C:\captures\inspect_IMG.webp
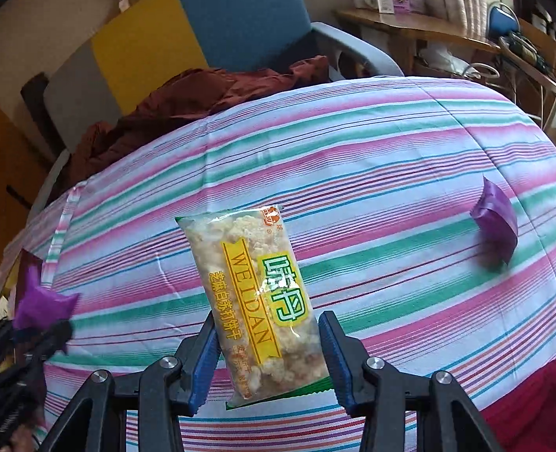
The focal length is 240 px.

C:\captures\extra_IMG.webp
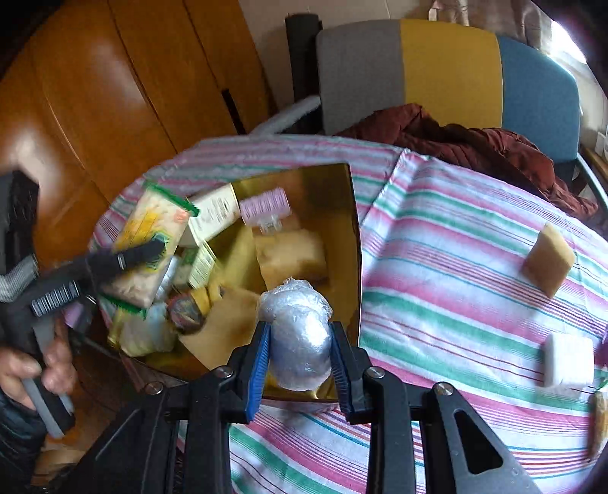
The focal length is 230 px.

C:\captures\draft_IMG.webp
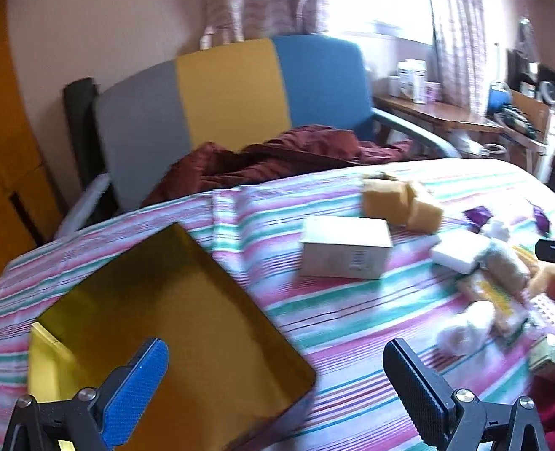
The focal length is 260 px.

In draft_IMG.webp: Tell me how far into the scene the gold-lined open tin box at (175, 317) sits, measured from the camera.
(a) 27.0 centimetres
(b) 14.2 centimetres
(a) 27.0 centimetres
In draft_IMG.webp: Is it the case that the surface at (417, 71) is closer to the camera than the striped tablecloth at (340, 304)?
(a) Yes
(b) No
(b) No
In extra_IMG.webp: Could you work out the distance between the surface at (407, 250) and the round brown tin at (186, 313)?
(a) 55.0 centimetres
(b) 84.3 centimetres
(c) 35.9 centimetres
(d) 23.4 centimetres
(d) 23.4 centimetres
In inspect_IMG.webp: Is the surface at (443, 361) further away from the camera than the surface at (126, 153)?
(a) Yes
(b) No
(b) No
